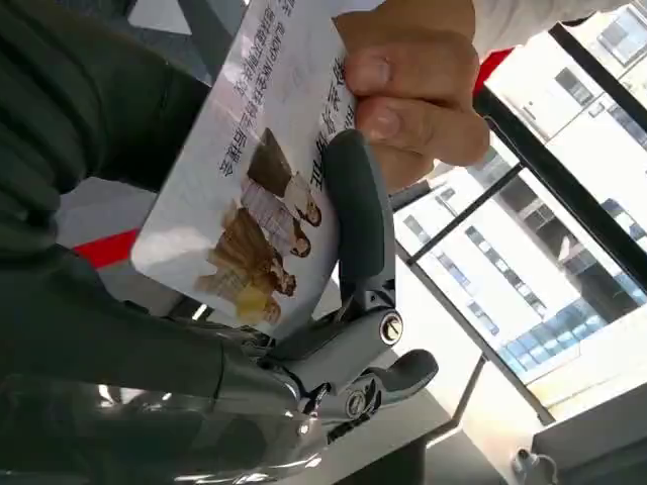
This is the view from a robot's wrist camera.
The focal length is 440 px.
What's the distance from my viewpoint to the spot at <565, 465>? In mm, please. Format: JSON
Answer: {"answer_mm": 2777}
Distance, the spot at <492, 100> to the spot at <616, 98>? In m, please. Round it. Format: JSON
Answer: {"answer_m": 0.74}
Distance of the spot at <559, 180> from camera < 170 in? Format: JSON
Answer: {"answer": true}
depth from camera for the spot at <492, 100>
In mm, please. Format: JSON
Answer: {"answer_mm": 2892}
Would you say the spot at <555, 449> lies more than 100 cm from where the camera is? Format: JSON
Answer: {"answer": true}
